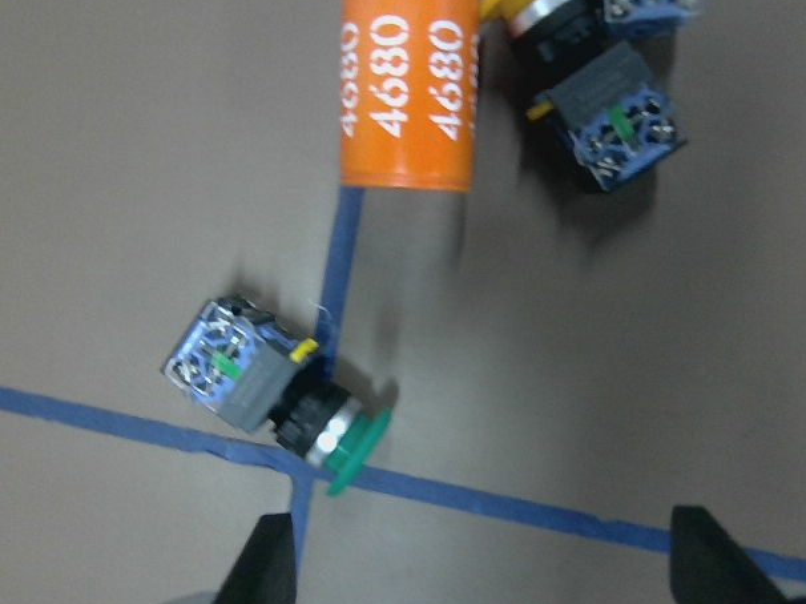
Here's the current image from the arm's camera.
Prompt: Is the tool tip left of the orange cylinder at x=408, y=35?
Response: no

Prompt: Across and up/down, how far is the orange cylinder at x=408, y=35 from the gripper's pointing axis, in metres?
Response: 0.019m left, 0.136m up.

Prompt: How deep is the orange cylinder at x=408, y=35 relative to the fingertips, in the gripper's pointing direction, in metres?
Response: 0.045m forward.

